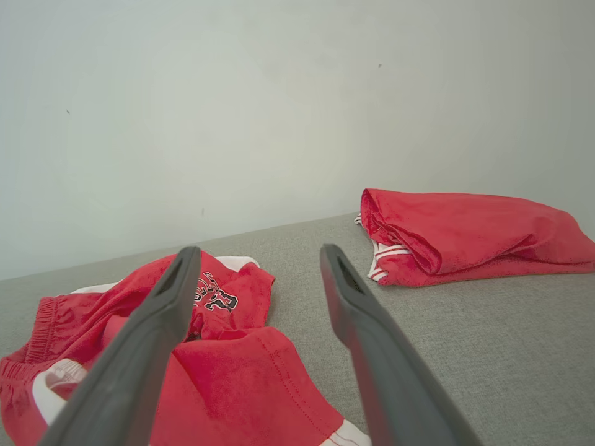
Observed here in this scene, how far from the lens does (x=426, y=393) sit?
6.1 centimetres

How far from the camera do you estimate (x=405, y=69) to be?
556 millimetres

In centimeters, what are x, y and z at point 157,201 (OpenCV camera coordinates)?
(-28.8, -4.5, 60.3)

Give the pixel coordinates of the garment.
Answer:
(196, 365)

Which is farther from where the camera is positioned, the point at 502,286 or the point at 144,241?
the point at 144,241

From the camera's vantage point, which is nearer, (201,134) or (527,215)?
(527,215)

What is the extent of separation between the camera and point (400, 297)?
0.28 meters

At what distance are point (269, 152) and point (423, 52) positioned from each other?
311 mm

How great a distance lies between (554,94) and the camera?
23.15 inches

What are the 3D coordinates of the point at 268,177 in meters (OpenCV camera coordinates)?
(-0.059, -0.091, 0.604)

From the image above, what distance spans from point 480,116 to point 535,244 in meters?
0.39

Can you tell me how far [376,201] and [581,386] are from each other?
10.27 inches

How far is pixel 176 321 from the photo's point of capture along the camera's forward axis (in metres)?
0.08

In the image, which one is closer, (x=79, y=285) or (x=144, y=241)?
(x=79, y=285)

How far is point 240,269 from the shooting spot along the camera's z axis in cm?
32.7

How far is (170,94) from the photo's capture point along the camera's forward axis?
0.54 metres

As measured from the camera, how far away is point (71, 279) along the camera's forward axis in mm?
414

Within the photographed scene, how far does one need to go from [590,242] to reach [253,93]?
0.50m
